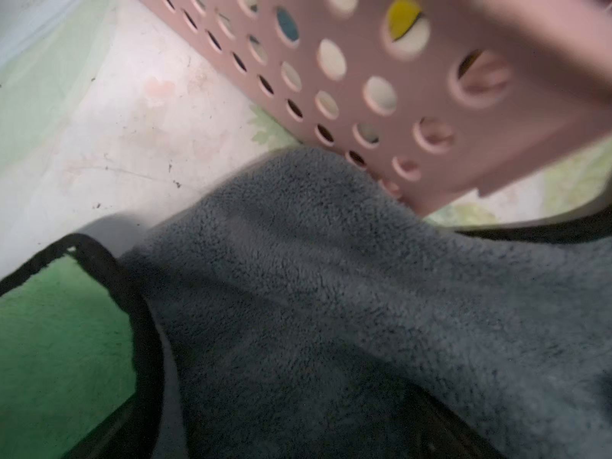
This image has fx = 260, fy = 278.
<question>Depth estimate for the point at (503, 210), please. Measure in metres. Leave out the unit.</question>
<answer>0.116</answer>
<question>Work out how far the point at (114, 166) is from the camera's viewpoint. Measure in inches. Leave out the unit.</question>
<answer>4.6</answer>
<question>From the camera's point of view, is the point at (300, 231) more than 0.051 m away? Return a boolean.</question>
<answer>True</answer>
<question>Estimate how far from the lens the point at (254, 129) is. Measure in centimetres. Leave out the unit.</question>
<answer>12.2</answer>
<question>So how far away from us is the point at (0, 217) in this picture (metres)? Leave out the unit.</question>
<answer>0.109</answer>
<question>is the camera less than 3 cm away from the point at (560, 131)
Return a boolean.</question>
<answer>False</answer>
